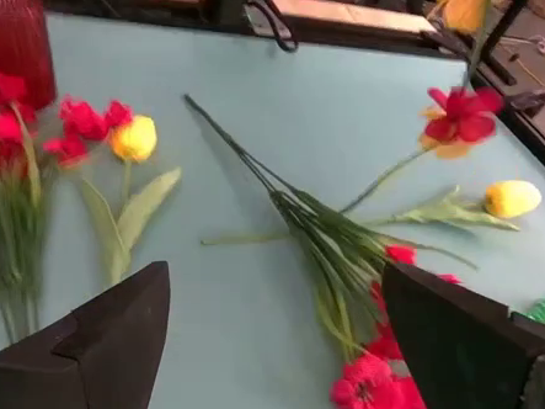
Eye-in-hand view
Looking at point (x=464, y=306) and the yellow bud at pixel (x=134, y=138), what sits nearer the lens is point (x=464, y=306).
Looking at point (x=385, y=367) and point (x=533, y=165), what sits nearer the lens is point (x=385, y=367).
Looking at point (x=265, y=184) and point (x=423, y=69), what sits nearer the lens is point (x=265, y=184).
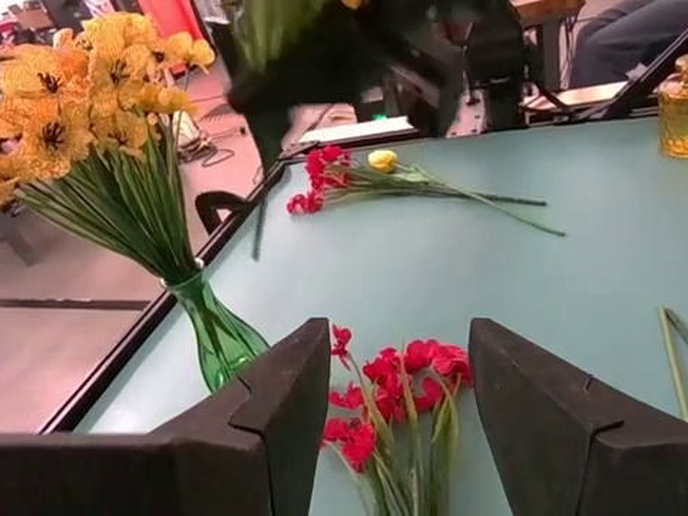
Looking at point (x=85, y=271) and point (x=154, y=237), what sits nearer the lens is point (x=154, y=237).
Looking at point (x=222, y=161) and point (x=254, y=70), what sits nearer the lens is point (x=254, y=70).
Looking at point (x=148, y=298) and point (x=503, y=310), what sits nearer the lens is point (x=503, y=310).
